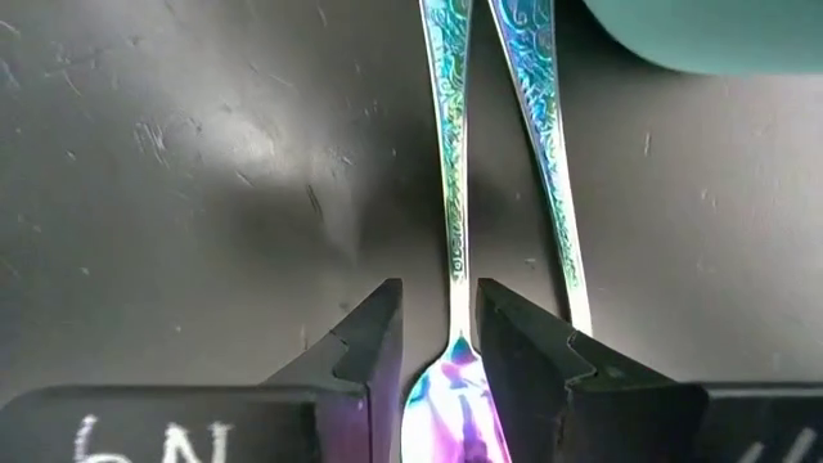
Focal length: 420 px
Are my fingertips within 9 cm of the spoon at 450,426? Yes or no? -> Yes.
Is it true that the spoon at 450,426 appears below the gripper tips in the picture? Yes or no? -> Yes.
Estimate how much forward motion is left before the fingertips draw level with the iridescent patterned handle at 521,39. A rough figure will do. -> The along-axis distance from the fingertips to the iridescent patterned handle at 521,39 works out to 0.04 m.
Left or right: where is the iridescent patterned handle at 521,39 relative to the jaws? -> In this image, the iridescent patterned handle at 521,39 sits on the gripper's right.
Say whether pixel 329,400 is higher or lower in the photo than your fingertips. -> In the photo, pixel 329,400 appears lower than the fingertips.
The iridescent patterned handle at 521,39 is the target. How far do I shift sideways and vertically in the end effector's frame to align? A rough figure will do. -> The sideways and vertical offset from the gripper's axis to the iridescent patterned handle at 521,39 is 0.02 m to the right and 0.06 m up.
